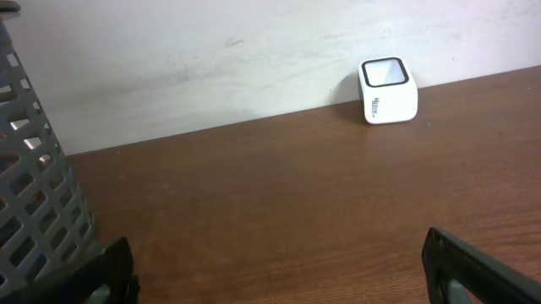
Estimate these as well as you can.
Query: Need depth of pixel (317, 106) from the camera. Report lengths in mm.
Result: Roughly 626 mm from the viewpoint.
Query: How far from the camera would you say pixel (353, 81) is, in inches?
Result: 23.6 in or so.
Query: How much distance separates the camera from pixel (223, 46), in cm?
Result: Approximately 55.5 cm.
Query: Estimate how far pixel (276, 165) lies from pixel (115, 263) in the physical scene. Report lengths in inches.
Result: They're about 14.7 in apart.
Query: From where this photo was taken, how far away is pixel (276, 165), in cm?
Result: Maybe 45.4 cm.
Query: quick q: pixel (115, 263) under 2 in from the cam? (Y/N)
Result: N.
